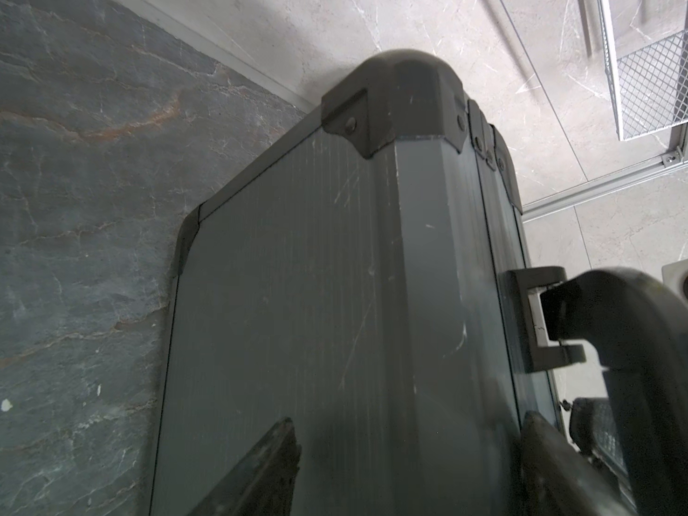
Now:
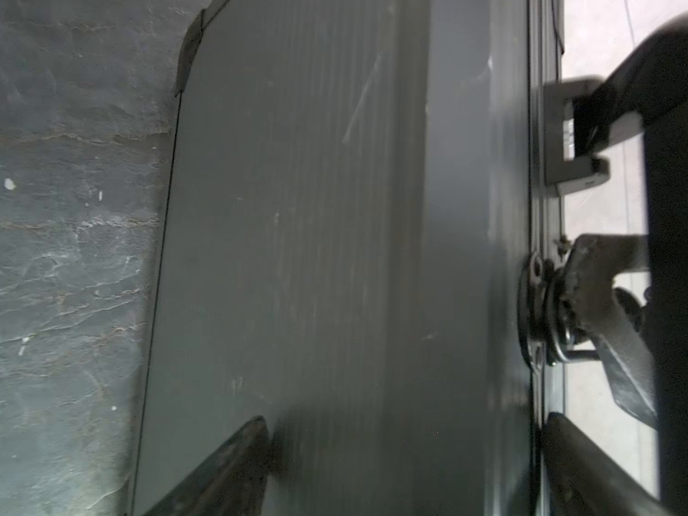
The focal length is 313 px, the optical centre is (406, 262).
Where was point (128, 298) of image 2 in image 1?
[123, 498]
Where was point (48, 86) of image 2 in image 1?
[54, 293]
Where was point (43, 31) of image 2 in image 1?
[53, 242]
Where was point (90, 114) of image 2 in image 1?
[93, 309]
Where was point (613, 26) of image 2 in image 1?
[549, 134]
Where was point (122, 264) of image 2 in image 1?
[118, 460]
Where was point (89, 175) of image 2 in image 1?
[89, 371]
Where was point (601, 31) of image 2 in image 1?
[540, 138]
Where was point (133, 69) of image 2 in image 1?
[136, 255]
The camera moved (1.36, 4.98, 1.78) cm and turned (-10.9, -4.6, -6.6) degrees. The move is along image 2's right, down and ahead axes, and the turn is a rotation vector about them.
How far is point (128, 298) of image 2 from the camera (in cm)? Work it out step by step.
In image 1: (123, 498)
Lens distortion: small, but non-square pixels can throw off triangulation
Depth by eye ~ 19.2 cm
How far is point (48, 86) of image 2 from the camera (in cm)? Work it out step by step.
In image 1: (54, 293)
Lens distortion: small, but non-square pixels can throw off triangulation
Depth by eye ~ 17.1 cm
